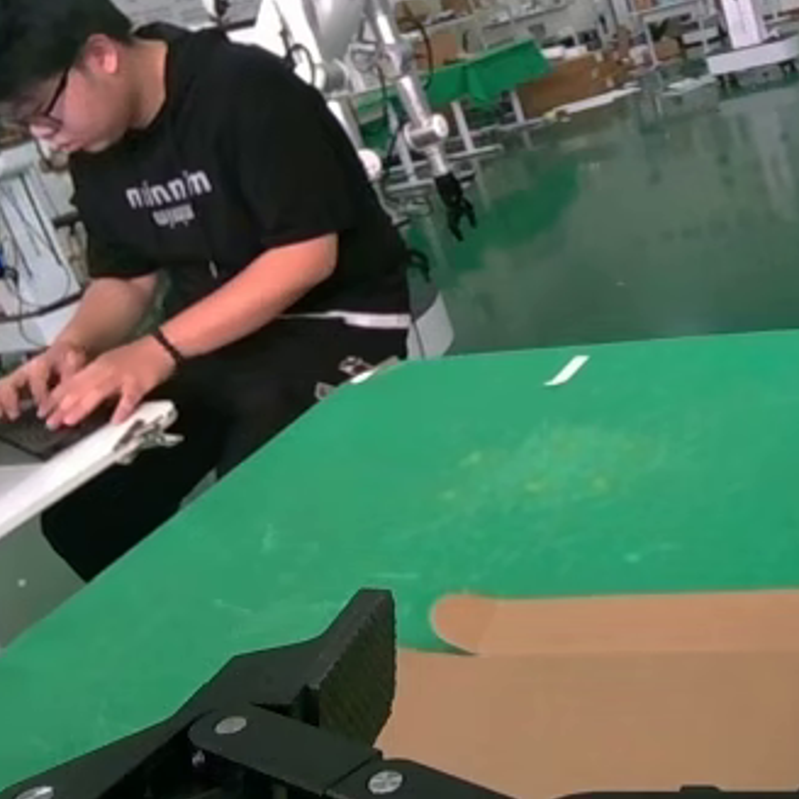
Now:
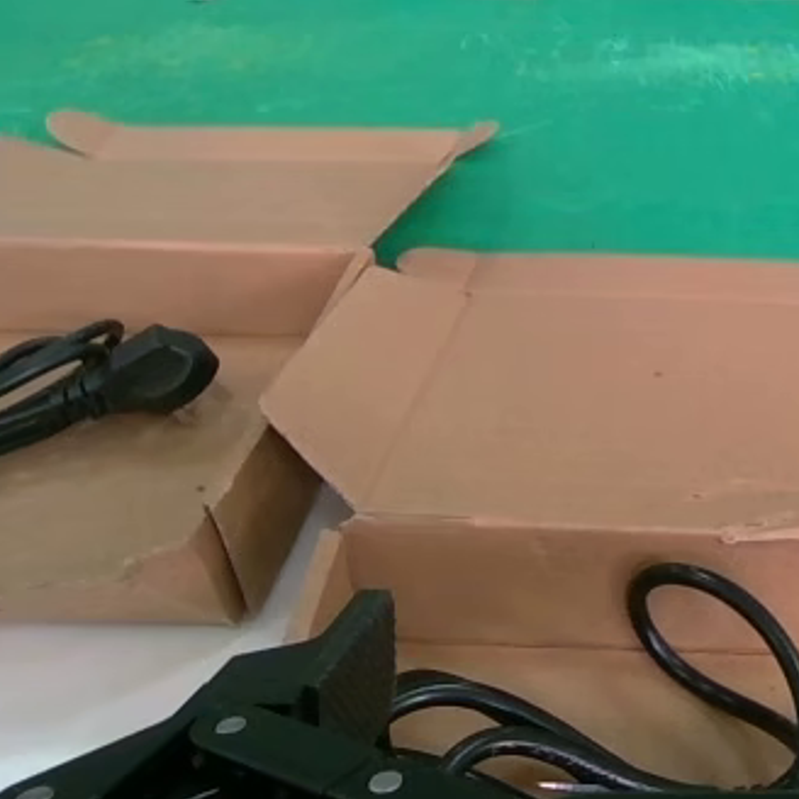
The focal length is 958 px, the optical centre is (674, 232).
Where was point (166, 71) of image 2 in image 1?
[535, 501]
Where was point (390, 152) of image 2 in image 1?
[778, 635]
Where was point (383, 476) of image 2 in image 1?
out of view
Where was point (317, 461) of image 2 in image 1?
out of view
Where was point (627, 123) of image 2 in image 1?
out of view
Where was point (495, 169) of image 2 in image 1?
out of view
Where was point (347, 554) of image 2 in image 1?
out of view
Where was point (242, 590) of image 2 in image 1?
out of view
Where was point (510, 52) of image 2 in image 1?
out of view
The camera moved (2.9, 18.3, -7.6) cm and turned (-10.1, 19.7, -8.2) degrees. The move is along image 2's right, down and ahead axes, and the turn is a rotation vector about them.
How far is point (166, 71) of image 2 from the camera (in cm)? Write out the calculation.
In image 1: (535, 501)
Lens distortion: small
Corrected for the turn = (535, 501) rotated by (10.1, -19.7, 8.2) degrees = (147, 297)
Parallax in y = 297 - 71 = 226 px
Pixels from centre = 297 - 232 = 65 px
Depth = (focal length · move down - pixels from centre · move ahead) / parallax = (958 · 18.3 - 65 · (-7.6)) / 226 = (17531.4 - (-494)) / 226 = 18025.4 / 226 = 79.8 cm
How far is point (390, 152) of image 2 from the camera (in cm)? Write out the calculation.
In image 1: (778, 635)
Lens distortion: small
Corrected for the turn = (778, 635) rotated by (10.1, -19.7, 8.2) degrees = (402, 443)
Parallax in y = 443 - 152 = 291 px
Pixels from centre = 443 - 232 = 211 px
Depth = (focal length · move down - pixels from centre · move ahead) / parallax = (958 · 18.3 - 211 · (-7.6)) / 291 = (17531.4 - (-1603.6)) / 291 = 19135 / 291 = 65.8 cm
